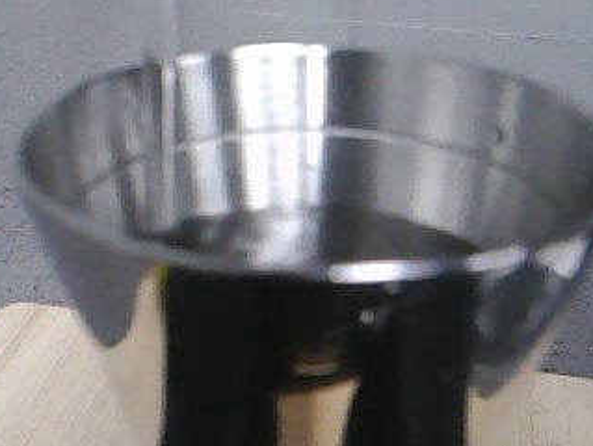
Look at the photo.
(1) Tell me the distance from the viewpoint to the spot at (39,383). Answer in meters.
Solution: It's about 0.315 meters away.
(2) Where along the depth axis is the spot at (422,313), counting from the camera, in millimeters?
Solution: About 53 millimeters from the camera.
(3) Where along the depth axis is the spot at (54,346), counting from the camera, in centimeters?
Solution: That's 33.2 centimeters.
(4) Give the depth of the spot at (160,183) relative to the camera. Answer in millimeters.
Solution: I'd say 92 millimeters.
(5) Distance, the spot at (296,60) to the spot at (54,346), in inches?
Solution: roughly 10.2 inches
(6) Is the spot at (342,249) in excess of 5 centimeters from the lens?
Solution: yes
